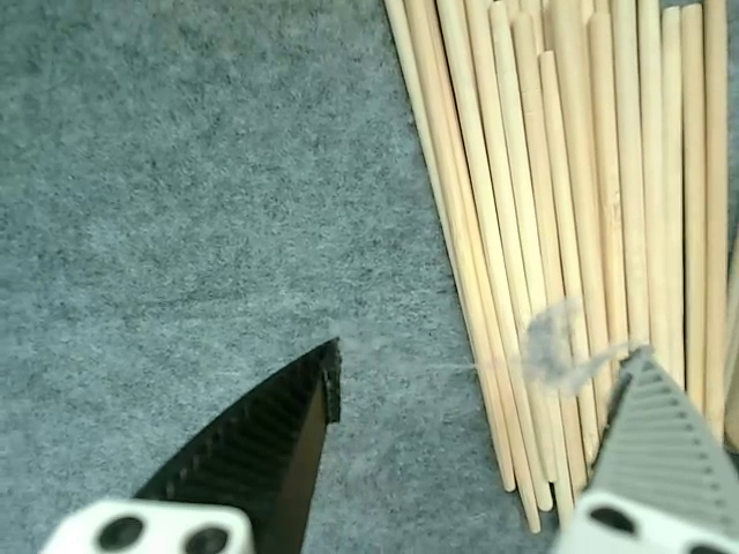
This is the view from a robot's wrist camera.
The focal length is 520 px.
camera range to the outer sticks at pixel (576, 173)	15.1 cm
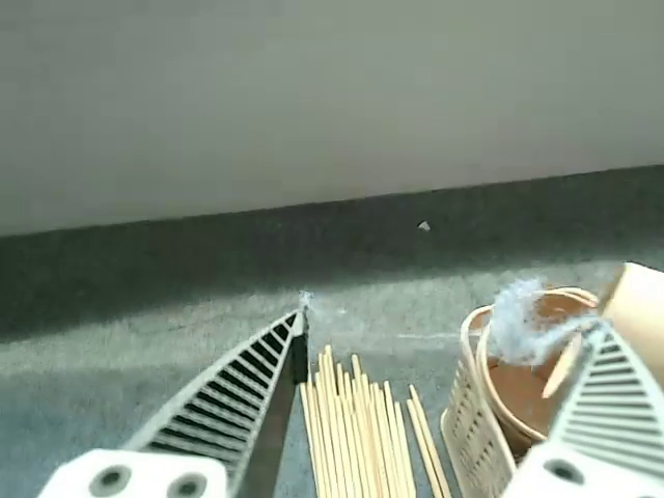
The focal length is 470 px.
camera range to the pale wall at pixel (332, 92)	38.0 cm
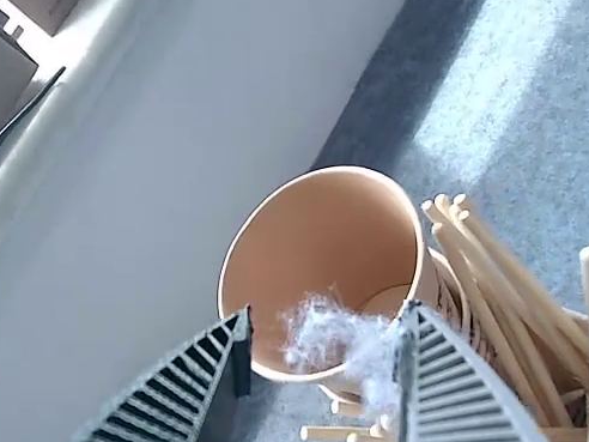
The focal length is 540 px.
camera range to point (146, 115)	43.1 cm
